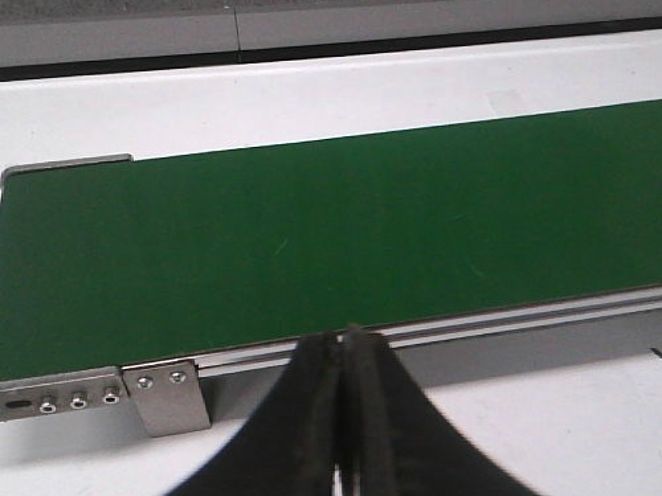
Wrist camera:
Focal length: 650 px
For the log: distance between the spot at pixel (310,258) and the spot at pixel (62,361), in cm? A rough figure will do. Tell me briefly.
roughly 13 cm

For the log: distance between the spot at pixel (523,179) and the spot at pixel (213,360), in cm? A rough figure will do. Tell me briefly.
roughly 22 cm

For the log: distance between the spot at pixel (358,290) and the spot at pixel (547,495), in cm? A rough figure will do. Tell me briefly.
roughly 14 cm

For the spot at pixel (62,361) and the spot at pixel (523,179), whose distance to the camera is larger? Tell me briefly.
The spot at pixel (523,179) is further away.

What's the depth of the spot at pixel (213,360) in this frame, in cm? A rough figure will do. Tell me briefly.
Its depth is about 32 cm.

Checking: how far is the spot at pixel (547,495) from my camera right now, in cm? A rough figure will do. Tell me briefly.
About 34 cm from the camera.

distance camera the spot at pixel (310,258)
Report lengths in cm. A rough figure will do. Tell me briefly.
Maybe 36 cm.

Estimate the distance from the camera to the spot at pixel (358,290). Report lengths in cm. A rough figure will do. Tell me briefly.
It's roughly 34 cm from the lens.

